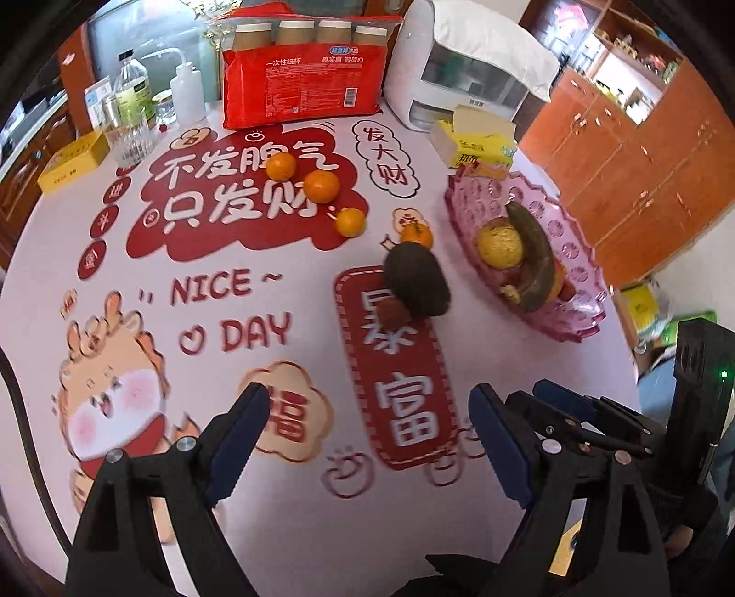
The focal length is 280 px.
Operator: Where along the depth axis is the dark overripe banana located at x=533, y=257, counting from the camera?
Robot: 10.7 inches.
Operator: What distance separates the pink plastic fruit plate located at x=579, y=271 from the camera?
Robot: 13.3 inches.
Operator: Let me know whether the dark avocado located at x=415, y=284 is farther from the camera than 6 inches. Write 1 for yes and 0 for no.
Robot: 1
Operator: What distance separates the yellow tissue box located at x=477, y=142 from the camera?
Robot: 15.7 inches.
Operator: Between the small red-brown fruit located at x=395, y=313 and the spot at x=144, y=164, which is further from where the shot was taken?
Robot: The spot at x=144, y=164.
